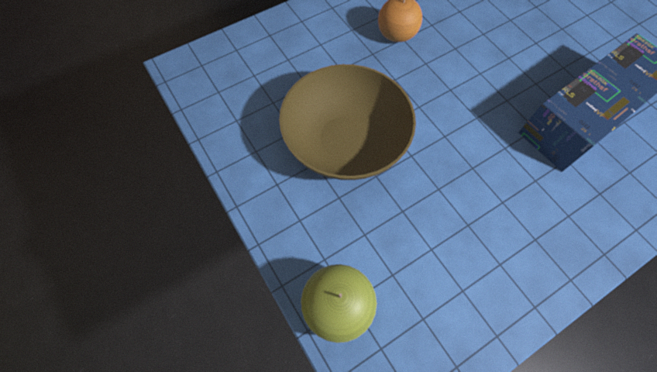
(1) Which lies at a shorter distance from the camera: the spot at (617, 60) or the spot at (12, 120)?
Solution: Out of the spot at (617, 60) and the spot at (12, 120), closest to the camera is the spot at (617, 60).
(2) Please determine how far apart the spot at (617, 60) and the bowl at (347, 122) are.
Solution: In the real scene, the spot at (617, 60) and the bowl at (347, 122) are separated by 35.0 centimetres, point to point.
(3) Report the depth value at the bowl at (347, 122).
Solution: The bowl at (347, 122) has a depth from the camera of 52.6 centimetres.
